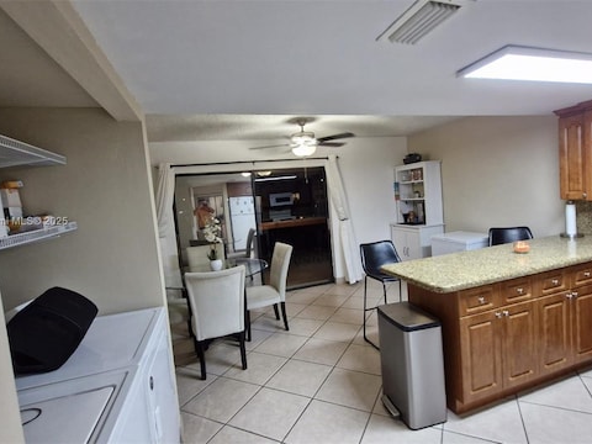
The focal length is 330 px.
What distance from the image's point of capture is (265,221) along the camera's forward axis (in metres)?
5.08

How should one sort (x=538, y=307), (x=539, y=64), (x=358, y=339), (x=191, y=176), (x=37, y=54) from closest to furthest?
(x=37, y=54)
(x=539, y=64)
(x=538, y=307)
(x=358, y=339)
(x=191, y=176)

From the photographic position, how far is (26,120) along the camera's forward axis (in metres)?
1.76

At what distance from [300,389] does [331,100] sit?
208 centimetres

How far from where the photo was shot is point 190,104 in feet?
6.72

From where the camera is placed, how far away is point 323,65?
1.58m

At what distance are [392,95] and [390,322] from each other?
143 cm

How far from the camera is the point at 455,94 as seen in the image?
7.12ft

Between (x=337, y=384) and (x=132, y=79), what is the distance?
7.81 ft

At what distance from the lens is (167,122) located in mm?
3396

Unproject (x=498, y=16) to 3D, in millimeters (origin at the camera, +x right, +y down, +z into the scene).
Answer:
(751, -759, 1215)

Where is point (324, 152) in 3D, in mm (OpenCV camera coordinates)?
(442, -1047, 5005)

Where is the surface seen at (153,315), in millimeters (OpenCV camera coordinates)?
(-787, 516, 1877)

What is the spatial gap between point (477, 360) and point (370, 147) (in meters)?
3.83

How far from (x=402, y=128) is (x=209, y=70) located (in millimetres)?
3681

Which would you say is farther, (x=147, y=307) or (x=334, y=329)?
(x=334, y=329)

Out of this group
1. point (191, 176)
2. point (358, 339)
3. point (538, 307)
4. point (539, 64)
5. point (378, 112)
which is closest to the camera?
point (539, 64)

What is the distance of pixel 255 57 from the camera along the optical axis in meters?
1.45

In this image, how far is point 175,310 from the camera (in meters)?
3.42

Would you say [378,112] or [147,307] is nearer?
[147,307]

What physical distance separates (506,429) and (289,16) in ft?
7.88

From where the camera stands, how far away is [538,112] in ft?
9.59

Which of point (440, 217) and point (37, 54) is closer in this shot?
point (37, 54)
